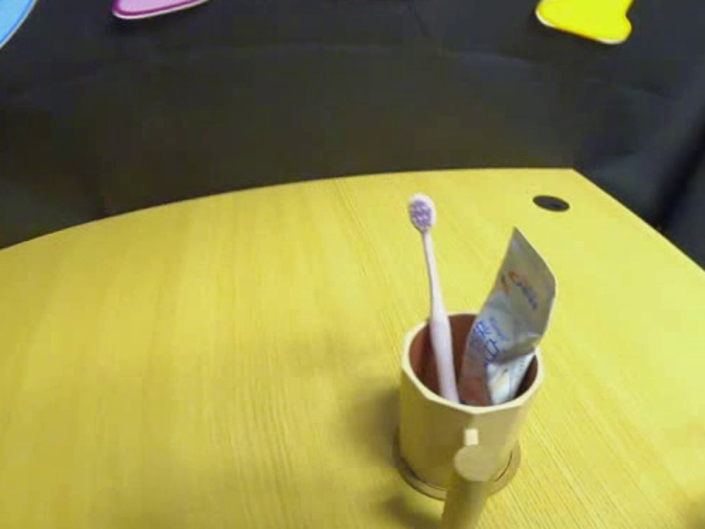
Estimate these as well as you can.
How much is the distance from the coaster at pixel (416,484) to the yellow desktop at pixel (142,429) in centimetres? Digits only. 22.3
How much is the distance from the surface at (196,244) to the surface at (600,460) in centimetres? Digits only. 49.7
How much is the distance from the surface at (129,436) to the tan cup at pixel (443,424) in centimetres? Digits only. 25.7
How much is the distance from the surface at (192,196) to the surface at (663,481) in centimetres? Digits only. 65.6
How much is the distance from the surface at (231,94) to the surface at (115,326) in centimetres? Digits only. 32.0
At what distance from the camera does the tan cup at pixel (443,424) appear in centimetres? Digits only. 22.1
